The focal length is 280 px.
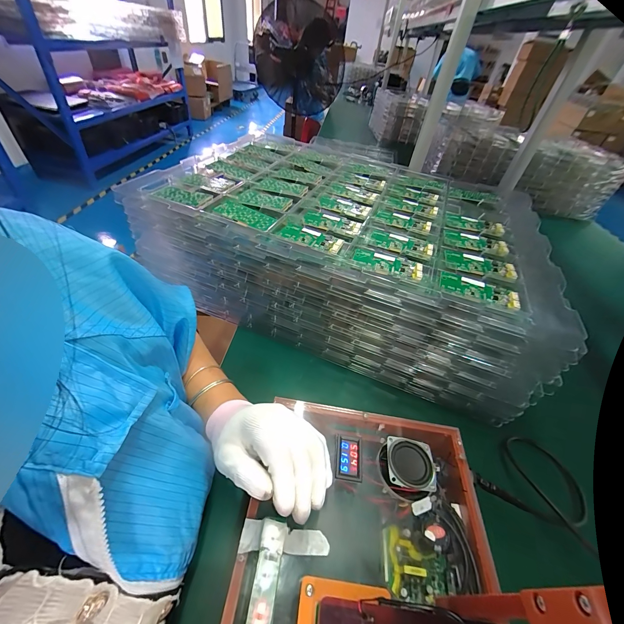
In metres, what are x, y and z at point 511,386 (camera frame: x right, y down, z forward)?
(0.266, 0.099, 0.378)

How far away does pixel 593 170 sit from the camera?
95.3 cm

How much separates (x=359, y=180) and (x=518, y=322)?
42.2 centimetres

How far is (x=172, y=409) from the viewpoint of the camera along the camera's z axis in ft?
0.763

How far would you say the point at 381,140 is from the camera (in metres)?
1.633

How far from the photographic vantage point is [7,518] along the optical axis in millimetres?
138

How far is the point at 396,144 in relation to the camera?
1.502 m

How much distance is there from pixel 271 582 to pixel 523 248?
560 millimetres

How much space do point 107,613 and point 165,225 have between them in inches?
16.95

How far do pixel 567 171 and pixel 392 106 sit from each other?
0.999m

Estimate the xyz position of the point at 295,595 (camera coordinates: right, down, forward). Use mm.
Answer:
(-13, 234, 232)

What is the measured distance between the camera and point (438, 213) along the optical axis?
1.717 feet

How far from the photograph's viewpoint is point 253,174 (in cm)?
57.3

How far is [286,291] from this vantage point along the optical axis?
1.416ft

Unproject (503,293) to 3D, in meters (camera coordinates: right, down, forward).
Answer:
(0.246, -0.024, 0.363)

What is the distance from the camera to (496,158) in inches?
39.37

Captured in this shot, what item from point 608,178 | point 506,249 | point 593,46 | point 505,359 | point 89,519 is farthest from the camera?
point 608,178

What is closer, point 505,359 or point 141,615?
point 141,615

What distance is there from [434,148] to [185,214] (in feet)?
3.507

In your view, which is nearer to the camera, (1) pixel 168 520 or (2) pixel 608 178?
(1) pixel 168 520

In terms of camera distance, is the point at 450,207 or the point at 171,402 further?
the point at 450,207

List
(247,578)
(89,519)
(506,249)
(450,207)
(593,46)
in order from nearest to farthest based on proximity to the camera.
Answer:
(89,519) < (247,578) < (506,249) < (450,207) < (593,46)

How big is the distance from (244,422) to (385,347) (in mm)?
247
